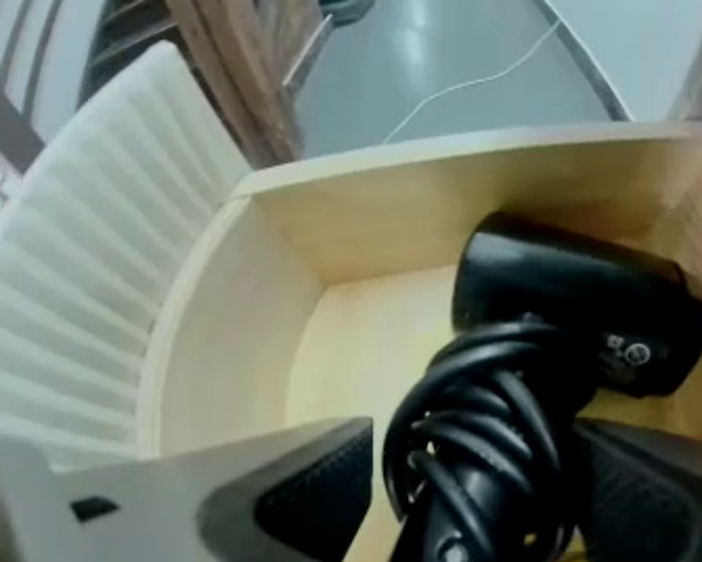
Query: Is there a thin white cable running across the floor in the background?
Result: Yes, a thin white cable runs across the floor.
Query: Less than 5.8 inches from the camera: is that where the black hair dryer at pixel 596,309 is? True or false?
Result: true
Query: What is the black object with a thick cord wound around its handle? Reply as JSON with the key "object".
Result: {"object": "hair dryer"}
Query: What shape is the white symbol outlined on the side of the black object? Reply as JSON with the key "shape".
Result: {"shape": "circle"}
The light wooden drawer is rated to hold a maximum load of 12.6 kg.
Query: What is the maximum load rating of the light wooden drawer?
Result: 12.6 kg
